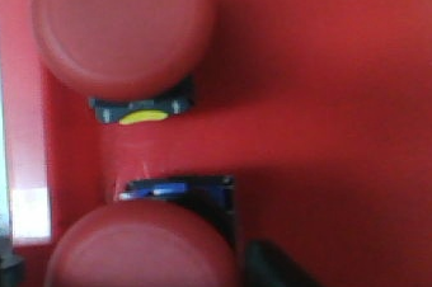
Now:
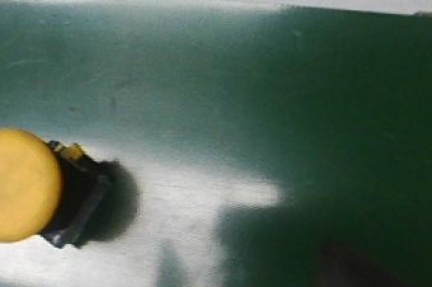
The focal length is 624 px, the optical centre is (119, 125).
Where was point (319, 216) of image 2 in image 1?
out of view
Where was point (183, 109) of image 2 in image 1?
out of view
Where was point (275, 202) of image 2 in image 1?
out of view
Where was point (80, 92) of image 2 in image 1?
out of view
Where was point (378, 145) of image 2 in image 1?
out of view
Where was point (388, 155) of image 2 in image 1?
out of view
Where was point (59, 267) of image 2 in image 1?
out of view
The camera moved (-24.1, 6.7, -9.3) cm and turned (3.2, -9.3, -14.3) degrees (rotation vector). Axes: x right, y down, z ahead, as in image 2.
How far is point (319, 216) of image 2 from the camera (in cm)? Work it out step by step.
In image 1: out of view, so can't triangulate
Depth by eye ≈ 25.1 cm
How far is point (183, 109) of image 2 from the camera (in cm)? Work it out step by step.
In image 1: out of view, so can't triangulate
Depth by eye ≈ 26.9 cm
